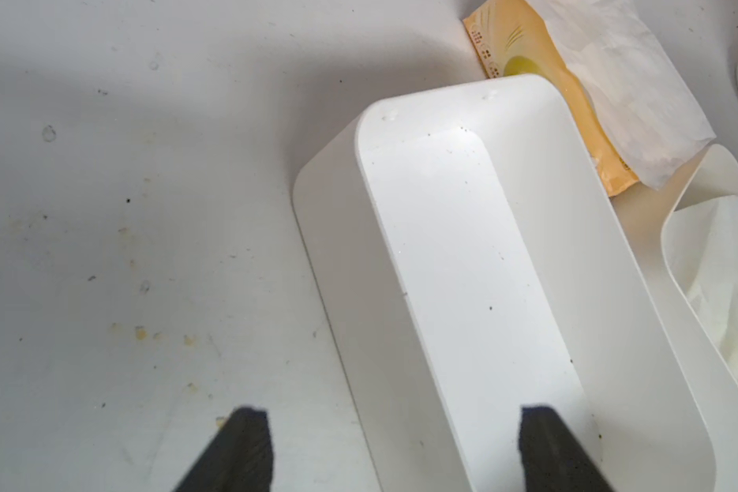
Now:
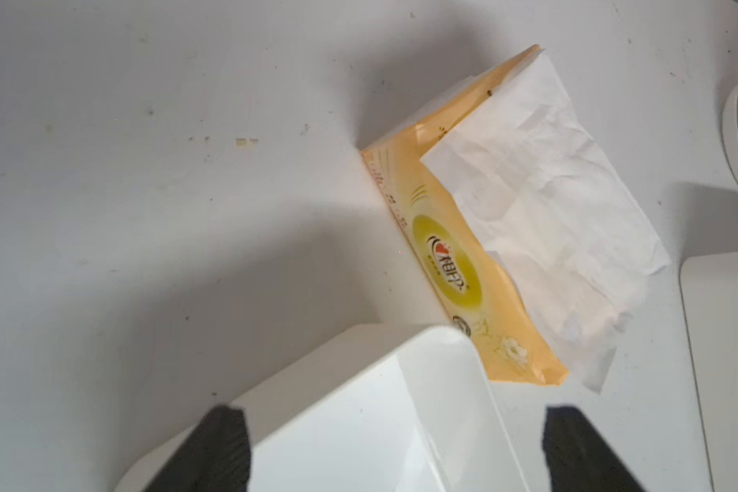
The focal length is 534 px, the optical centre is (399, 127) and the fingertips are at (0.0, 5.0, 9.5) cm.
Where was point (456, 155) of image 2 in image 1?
[546, 2]
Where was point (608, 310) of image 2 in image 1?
[663, 152]
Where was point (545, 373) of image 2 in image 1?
[612, 182]
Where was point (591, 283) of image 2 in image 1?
[650, 128]
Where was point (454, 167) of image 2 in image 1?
[545, 7]
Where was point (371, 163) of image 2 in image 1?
[471, 25]
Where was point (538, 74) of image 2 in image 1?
out of view
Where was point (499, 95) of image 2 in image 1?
out of view
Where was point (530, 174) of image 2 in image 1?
[602, 35]
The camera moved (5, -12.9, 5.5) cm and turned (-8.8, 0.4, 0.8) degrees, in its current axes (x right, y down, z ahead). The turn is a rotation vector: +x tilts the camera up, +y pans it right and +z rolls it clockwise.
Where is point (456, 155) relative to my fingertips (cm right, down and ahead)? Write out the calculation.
Match in image 1: (546, 2)
Lens distortion: small
Without the rotation = (546, 2) rotated by (8.8, -0.4, -0.8) degrees = (547, -90)
Shift in y = -90 − 155 = -245 px
Pixels from centre = -90 − 127 = -217 px
Depth = (focal length × move down − pixels from centre × move ahead) ÷ shift = (534 × (-12.9) − (-217) × 5.5) ÷ (-245) = (-6888.6 − (-1193.5)) ÷ (-245) = -5695.1 ÷ (-245) = 23.2 cm
Right of the camera = (x − centre x) × depth ÷ focal length = (456 − 399) × 23.2 ÷ 534 = 2.5 cm
Down from the camera = (y − centre y) × depth ÷ focal length = (155 − 127) × 23.2 ÷ 534 = 1.2 cm
Offset = (right, down, depth) − fingertips = (2.5, 1.2, 23.2) − (0.0, 5.0, 9.5) = (2.5, -3.8, 13.7) cm
Between the fingers? no
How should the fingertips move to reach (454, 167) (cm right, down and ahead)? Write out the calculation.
Match in image 1: (545, 7)
Lens distortion: small
Without the rotation = (545, 7) rotated by (8.8, -0.4, -0.8) degrees = (546, -85)
Shift in y = -85 − 167 = -252 px
Pixels from centre = -85 − 127 = -212 px
Depth = (focal length × move down − pixels from centre × move ahead) ÷ shift = (534 × (-12.9) − (-212) × 5.5) ÷ (-252) = (-6888.6 − (-1166)) ÷ (-252) = -5722.6 ÷ (-252) = 22.7 cm
Right of the camera = (x − centre x) × depth ÷ focal length = (454 − 399) × 22.7 ÷ 534 = 2.3 cm
Down from the camera = (y − centre y) × depth ÷ focal length = (167 − 127) × 22.7 ÷ 534 = 1.7 cm
Offset = (right, down, depth) − fingertips = (2.3, 1.7, 22.7) − (0.0, 5.0, 9.5) = (2.3, -3.3, 13.2) cm
Between the fingers? no
